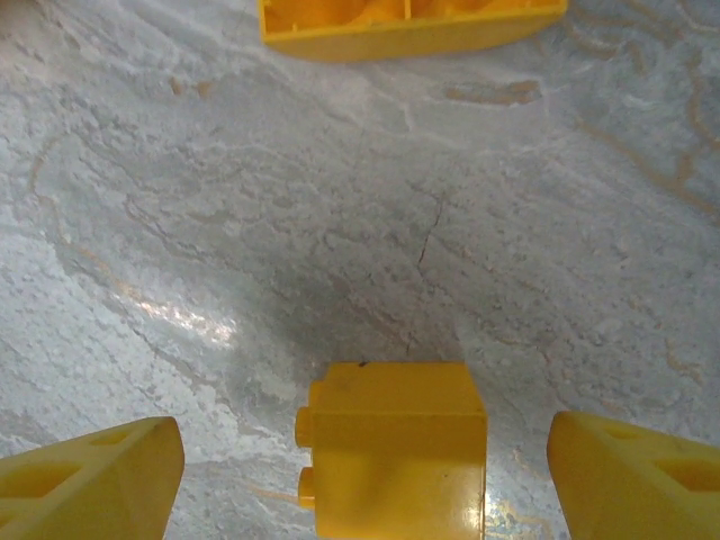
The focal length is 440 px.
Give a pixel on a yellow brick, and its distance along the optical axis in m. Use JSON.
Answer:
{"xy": [394, 449], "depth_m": 0.095}

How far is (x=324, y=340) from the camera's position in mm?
126

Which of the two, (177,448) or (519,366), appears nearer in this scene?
(177,448)

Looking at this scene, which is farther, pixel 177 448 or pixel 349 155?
pixel 349 155

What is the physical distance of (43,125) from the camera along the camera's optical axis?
0.12 meters

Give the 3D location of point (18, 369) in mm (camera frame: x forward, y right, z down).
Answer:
(135, -106, 31)

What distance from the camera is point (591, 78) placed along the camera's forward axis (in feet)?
0.36

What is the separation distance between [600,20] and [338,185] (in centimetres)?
7.8

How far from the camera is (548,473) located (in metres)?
0.13

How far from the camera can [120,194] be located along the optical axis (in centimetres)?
12.4

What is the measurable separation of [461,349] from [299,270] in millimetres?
51

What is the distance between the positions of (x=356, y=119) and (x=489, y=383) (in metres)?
0.08

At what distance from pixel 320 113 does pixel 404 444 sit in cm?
8.5

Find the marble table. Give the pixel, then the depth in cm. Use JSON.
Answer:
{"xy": [338, 226], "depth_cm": 12.1}

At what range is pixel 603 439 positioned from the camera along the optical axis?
76mm

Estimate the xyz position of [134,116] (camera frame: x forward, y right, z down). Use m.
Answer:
(0.121, -0.063, -0.043)

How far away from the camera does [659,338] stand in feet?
0.39

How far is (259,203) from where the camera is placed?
12.2cm
